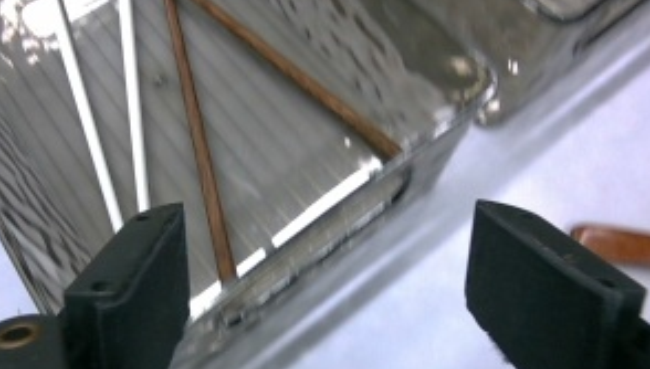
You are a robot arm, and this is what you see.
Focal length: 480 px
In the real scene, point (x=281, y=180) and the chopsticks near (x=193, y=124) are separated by 5.3 centimeters, point to point.
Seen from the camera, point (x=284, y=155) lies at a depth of 23.1 centimeters.
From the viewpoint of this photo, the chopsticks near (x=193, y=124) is 23.4 centimeters away.
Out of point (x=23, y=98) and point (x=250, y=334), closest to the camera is point (x=250, y=334).
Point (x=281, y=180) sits 22.6 centimeters from the camera.
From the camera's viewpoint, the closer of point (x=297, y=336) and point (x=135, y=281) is point (x=135, y=281).
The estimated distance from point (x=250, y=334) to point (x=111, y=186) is 9.6 centimeters.
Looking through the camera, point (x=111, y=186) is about 22.0 centimeters away.
